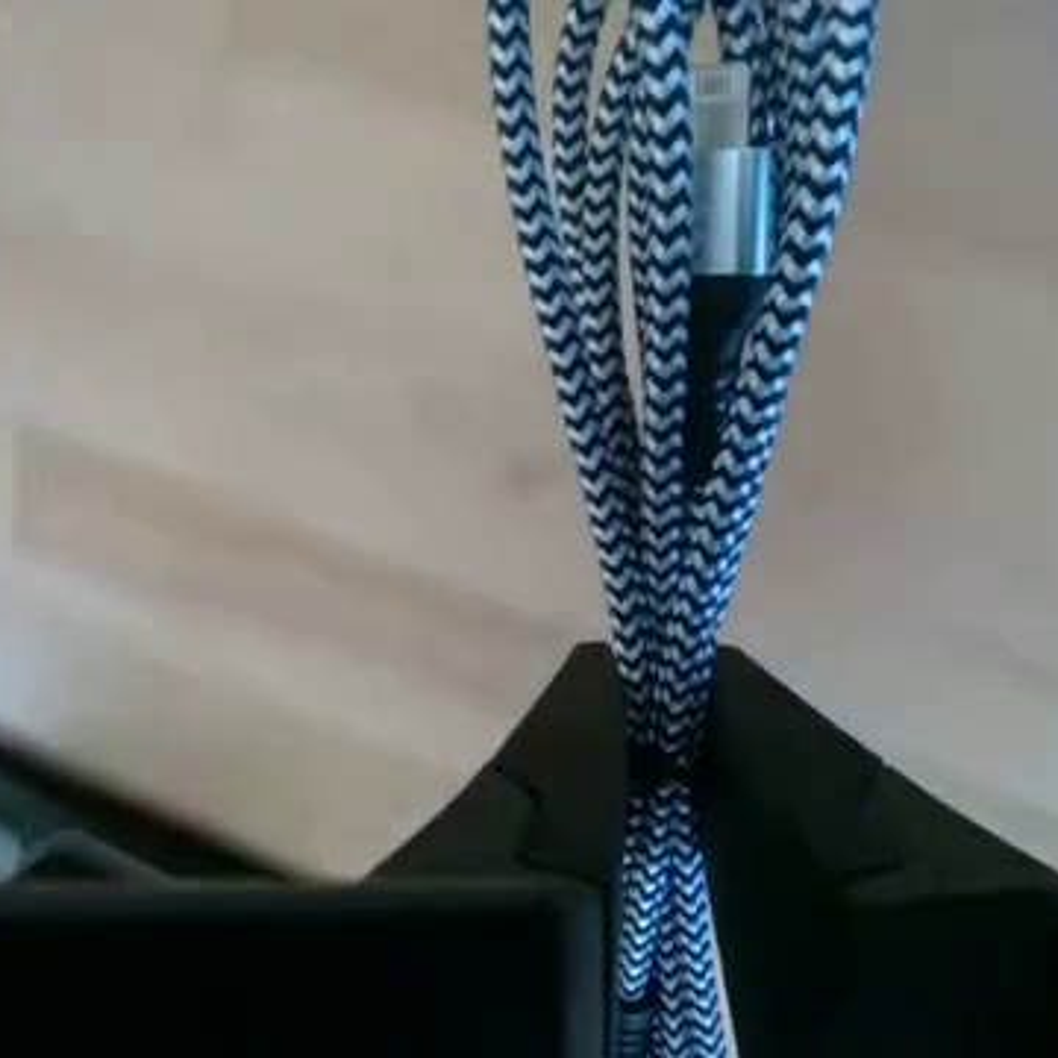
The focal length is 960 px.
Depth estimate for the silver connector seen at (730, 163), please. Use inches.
3.0 inches
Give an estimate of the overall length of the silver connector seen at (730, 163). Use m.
0.017 metres
